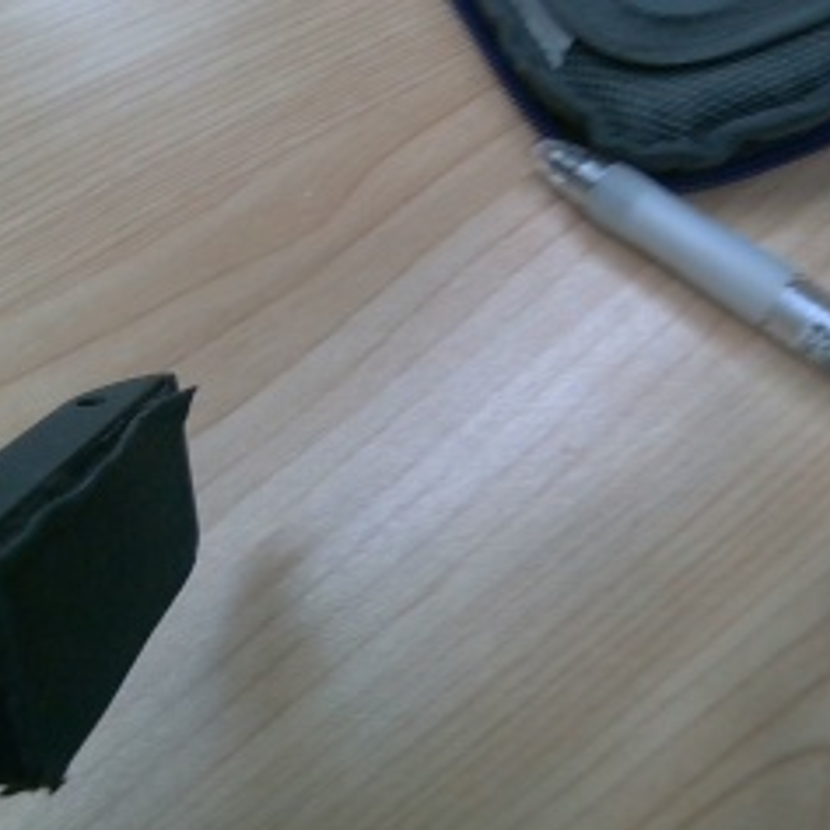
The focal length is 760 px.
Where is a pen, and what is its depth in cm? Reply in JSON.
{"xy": [719, 264], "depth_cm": 13.6}
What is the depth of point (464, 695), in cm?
11.3
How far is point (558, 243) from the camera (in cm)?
14.6
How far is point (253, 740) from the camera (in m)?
0.110
